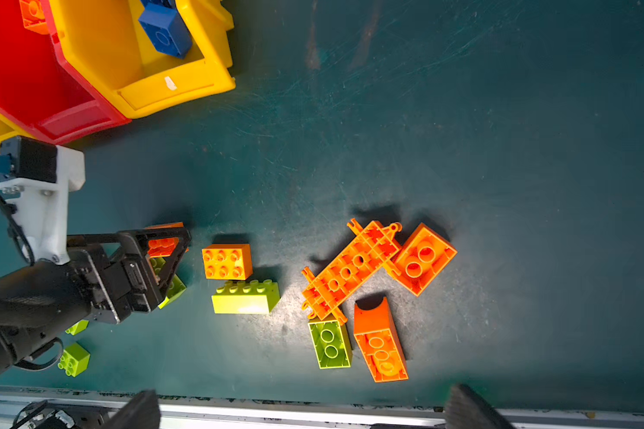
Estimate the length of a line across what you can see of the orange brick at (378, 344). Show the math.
Actual size ≈ 7.3 cm
Opposite edges: (368, 309), (389, 381)
Size in pixels = √((389 - 368)² + (381 - 309)²) = 75 px
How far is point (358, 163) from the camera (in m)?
0.26
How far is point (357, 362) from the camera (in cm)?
30.5
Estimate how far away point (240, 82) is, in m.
0.28
